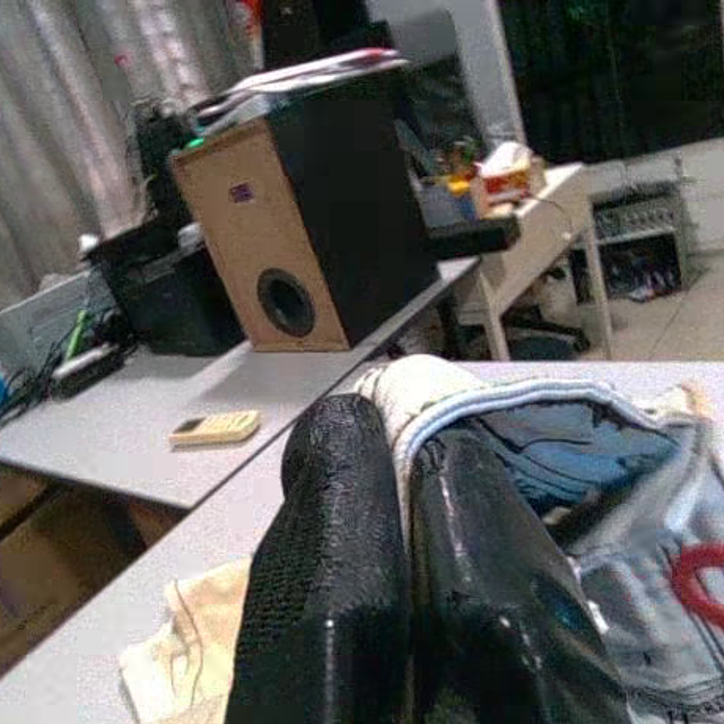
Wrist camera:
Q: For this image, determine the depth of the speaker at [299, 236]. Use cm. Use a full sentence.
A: The estimated depth of the speaker at [299, 236] from the camera is 83.7cm.
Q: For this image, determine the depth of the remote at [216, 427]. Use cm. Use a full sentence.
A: The estimated depth of the remote at [216, 427] from the camera is 78.3cm.
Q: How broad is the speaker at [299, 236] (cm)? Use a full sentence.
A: The estimated width of the speaker at [299, 236] is 30.7cm.
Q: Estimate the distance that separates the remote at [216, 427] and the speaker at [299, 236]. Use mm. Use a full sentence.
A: From the remote at [216, 427] to the speaker at [299, 236] it is 270mm.
